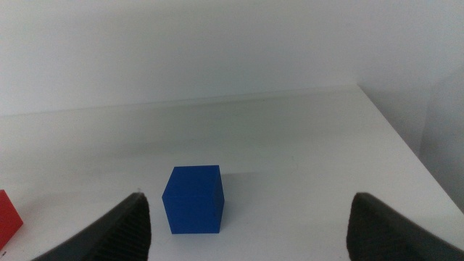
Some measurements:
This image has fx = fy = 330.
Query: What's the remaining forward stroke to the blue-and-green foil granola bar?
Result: Not in this picture
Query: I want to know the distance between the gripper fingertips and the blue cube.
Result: 0.196 m
